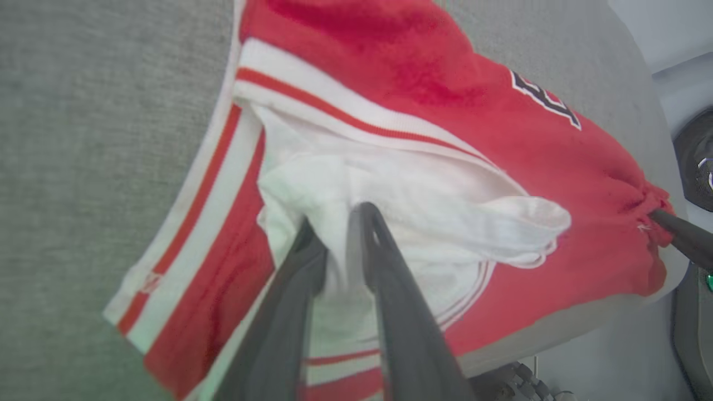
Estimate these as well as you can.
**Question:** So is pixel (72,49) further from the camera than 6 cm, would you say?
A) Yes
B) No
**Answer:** A

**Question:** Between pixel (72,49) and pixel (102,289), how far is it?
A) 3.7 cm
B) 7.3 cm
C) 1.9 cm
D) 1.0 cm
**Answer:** B

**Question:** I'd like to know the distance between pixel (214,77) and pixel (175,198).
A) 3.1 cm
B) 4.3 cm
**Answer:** B

